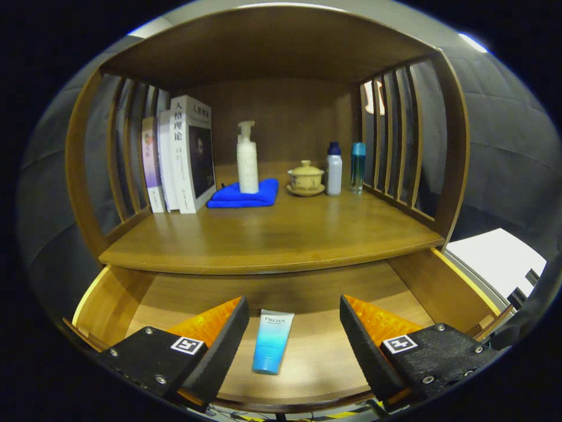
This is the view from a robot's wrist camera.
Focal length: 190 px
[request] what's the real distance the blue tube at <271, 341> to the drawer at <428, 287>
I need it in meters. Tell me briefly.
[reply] Somewhere around 0.246 m.
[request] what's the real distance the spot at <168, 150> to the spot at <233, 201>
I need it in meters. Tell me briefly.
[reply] Somewhere around 0.176 m.
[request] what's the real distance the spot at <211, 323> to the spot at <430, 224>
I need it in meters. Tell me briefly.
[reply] Somewhere around 0.332 m.
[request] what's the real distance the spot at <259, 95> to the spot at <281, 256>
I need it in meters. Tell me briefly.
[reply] Somewhere around 0.460 m.
